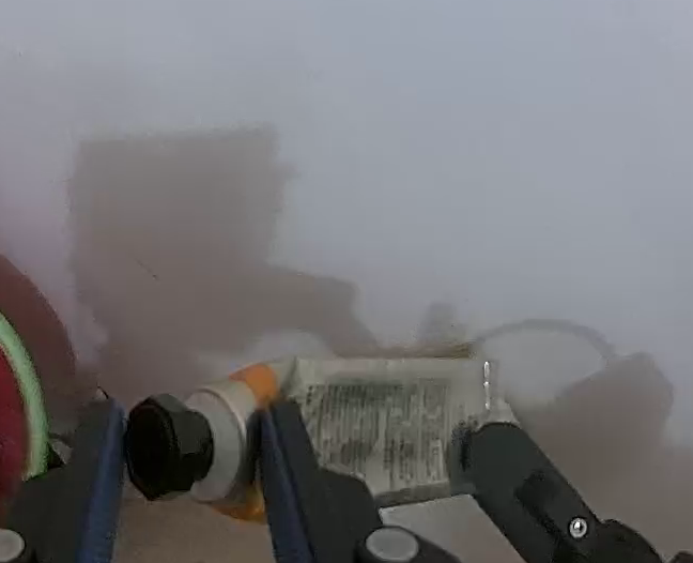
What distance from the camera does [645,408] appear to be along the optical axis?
335mm

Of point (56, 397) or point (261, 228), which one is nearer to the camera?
point (261, 228)

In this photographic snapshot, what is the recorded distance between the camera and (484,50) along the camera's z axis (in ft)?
0.896

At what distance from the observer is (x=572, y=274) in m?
0.314

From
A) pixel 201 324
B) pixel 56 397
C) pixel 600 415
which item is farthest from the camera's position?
pixel 56 397

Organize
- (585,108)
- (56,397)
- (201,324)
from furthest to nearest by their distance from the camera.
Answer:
(56,397)
(201,324)
(585,108)

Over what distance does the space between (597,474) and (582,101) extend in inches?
9.03

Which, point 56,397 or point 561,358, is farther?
point 56,397

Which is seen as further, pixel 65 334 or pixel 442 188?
pixel 65 334

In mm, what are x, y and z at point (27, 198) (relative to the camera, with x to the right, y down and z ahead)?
(-268, -70, 506)

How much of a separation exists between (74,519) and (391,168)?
269 mm

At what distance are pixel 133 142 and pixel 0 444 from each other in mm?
279

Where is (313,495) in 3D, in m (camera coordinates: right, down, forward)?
(-0.004, 0.033, 0.100)

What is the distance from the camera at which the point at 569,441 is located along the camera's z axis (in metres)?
0.373

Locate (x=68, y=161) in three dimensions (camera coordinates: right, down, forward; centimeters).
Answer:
(-20.3, -9.0, 45.0)

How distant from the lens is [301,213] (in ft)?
1.235

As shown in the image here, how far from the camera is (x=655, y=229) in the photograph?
0.918 ft

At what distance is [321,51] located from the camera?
0.311m

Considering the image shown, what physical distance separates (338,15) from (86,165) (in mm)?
243

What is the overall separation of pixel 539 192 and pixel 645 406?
0.448ft

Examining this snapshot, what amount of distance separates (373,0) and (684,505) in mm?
339

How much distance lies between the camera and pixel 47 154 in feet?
1.509

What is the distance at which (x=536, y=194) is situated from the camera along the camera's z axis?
0.301 meters
